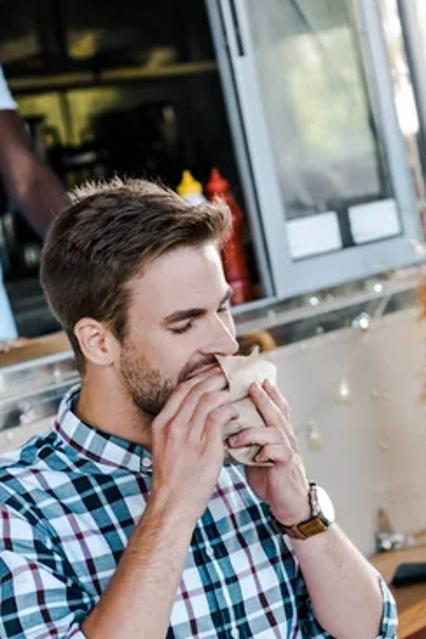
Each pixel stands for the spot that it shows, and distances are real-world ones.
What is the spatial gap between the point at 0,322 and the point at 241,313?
602 millimetres

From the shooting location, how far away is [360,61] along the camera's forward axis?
12.2 feet

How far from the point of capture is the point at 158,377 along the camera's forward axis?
1.67 m

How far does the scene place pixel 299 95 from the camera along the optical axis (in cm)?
354

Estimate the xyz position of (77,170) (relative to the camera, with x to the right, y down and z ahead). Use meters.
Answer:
(-0.56, -0.61, 5.25)

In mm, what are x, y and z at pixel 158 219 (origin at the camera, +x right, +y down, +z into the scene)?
(-73, -134, 1697)

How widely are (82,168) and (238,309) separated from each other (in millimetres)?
2235

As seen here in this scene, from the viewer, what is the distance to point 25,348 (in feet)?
9.04

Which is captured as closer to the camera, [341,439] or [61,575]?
[61,575]

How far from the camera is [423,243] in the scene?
3.75m

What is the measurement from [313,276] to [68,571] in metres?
1.93

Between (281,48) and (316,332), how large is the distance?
2.62 ft

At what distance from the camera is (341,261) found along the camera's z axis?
11.5 ft

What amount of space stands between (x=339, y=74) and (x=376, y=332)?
760mm

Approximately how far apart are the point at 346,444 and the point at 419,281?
587mm

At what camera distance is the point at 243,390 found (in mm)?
1613

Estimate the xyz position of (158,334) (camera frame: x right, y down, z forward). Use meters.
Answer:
(-0.07, 0.02, 1.67)

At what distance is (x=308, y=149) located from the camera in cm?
354

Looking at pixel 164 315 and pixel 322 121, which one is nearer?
pixel 164 315

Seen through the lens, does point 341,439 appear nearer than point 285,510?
No

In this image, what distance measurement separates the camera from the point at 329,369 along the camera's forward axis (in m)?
3.36
